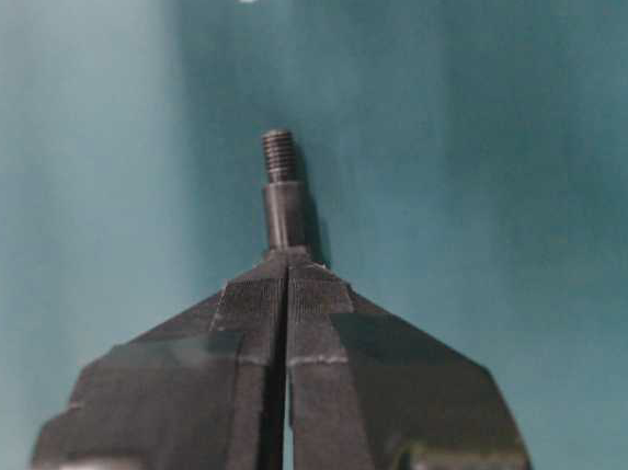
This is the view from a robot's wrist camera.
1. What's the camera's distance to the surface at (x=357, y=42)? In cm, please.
About 24 cm.
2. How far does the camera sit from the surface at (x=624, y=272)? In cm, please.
About 25 cm.
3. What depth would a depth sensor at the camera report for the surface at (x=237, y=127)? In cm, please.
About 25 cm.
